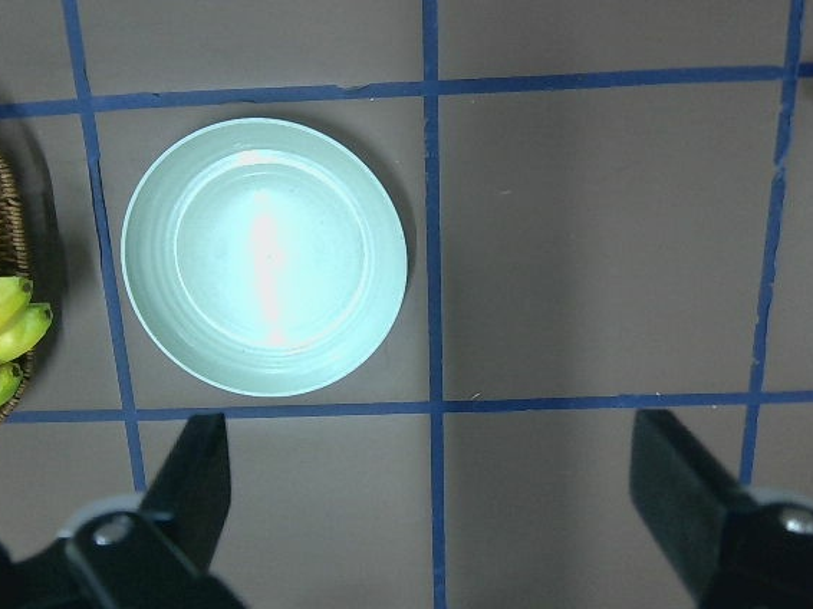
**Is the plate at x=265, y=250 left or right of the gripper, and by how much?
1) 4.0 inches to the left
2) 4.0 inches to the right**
1

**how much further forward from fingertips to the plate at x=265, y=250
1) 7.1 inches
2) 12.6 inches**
2

